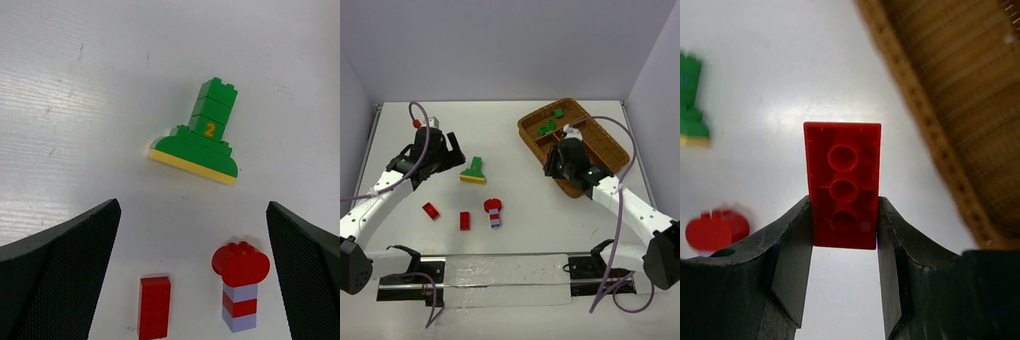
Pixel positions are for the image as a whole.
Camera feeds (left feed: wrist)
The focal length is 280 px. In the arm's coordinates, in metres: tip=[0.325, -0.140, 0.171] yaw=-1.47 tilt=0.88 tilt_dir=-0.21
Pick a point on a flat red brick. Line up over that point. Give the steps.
Flat red brick: at (154, 306)
Spot straight below the gripper: (146, 178)
Gap right in the image ≈ 0.006 m
Gap up in the image ≈ -0.136 m
Image right, in the arm's axes = (cos(yaw), sin(yaw)) = (cos(-1.47), sin(-1.47)) = (0.101, -0.995)
Image up, in the arm's axes = (-sin(yaw), cos(yaw)) = (0.995, 0.101)
Move = gap right * image right + gap up * image up = 0.006 * (0.101, -0.995) + (-0.136) * (0.995, 0.101) = (-0.135, -0.020) m
Goal = tip + move = (0.325, -0.140) + (-0.135, -0.020) = (0.190, -0.160) m
Distance to move = sqrt((-0.135)^2 + (-0.020)^2) = 0.136 m
Already lined up (within 0.02 m)? 0.136 >= 0.02, so no
